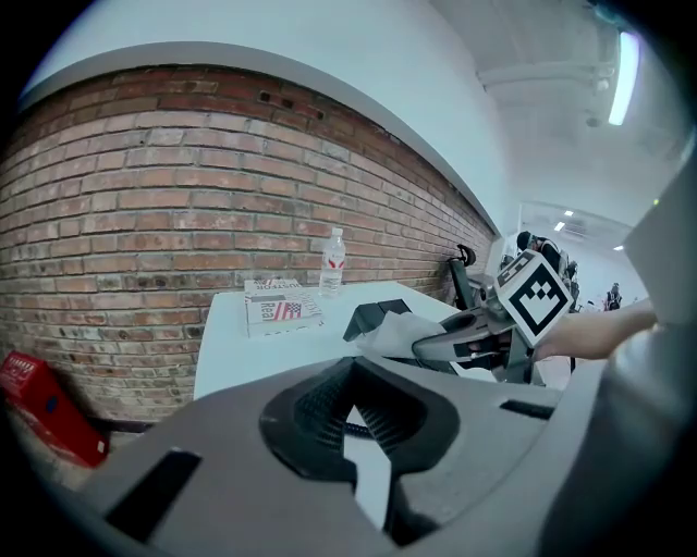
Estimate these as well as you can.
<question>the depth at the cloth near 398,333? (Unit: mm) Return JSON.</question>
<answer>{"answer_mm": 225}</answer>
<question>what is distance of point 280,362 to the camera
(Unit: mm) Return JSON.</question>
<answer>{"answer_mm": 251}</answer>
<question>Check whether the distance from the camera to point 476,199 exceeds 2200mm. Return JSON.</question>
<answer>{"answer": false}</answer>
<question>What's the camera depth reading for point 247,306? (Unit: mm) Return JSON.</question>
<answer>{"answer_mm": 336}</answer>
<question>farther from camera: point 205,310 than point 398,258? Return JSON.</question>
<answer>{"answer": false}</answer>
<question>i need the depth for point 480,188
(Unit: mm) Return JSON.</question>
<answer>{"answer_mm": 1002}</answer>
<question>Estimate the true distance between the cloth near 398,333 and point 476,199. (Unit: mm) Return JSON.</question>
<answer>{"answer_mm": 1411}</answer>
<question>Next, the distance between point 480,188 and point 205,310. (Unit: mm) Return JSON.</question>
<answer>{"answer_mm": 1794}</answer>
